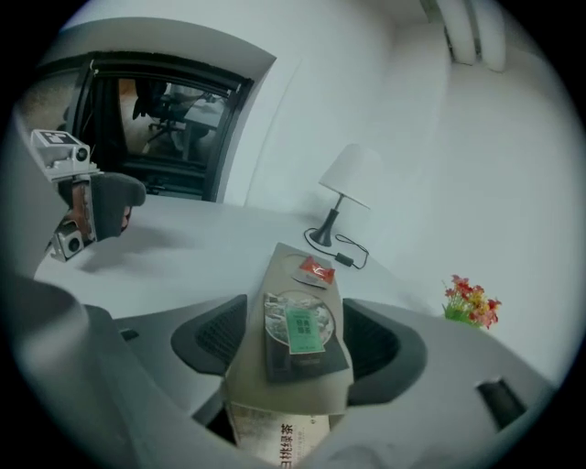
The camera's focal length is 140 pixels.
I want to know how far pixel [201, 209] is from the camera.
41.4 centimetres
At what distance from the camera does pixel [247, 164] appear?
50.2 centimetres
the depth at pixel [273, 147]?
53.9 centimetres
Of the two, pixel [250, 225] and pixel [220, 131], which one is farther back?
Pixel [220, 131]
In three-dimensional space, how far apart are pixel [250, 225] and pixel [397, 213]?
65.3 centimetres
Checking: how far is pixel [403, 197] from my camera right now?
54.3 centimetres
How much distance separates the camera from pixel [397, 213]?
56.2 centimetres
